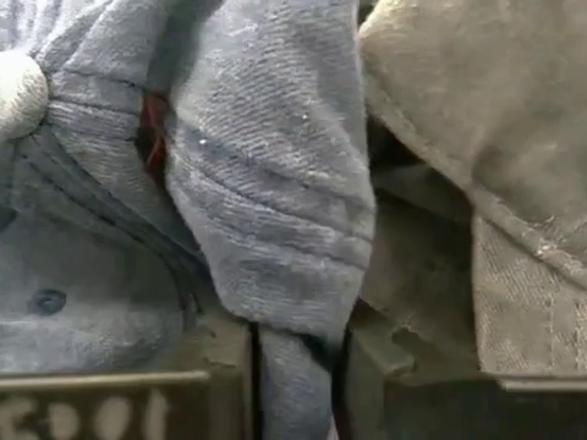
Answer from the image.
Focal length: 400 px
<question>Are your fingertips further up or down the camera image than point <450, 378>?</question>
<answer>Up.</answer>
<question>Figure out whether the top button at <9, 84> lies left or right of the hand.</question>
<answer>Left.</answer>
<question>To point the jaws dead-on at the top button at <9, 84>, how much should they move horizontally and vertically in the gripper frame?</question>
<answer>Left by 7.4 centimetres and up by 5.4 centimetres.</answer>
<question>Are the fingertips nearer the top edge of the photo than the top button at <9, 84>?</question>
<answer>No.</answer>
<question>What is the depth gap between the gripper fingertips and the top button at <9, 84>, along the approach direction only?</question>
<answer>Around 1.1 centimetres.</answer>
